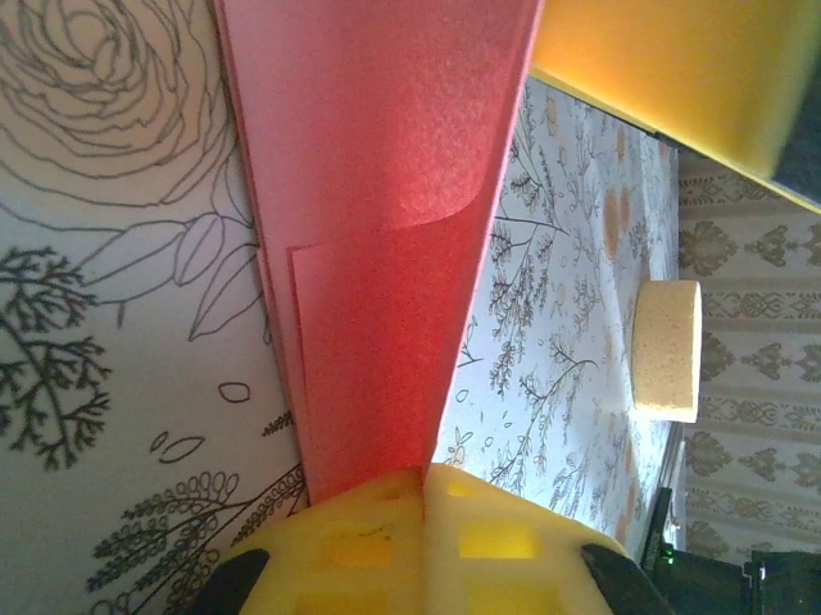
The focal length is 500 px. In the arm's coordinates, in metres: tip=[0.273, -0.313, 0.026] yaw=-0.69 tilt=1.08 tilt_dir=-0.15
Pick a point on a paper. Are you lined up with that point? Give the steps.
Paper: at (375, 105)
Spot straight below the gripper: (375, 480)
Gap right in the picture ≈ -0.016 m
Gap up in the picture ≈ 0.068 m
Picture right, in the arm's axes = (cos(yaw), sin(yaw)) = (cos(-0.69), sin(-0.69)) = (0.771, -0.637)
Picture up, in the arm's axes = (-sin(yaw), cos(yaw)) = (0.637, 0.771)
Move = gap right × picture right + gap up × picture up = -0.016 × (0.771, -0.637) + 0.068 × (0.637, 0.771) = (0.031, 0.063) m
Goal = tip + move = (0.273, -0.313) + (0.031, 0.063) = (0.304, -0.250) m
Length of the move = √(0.031² + 0.063²) = 0.070 m
Lined up (within 0.02 m)? 0.070 ≥ 0.02, so no
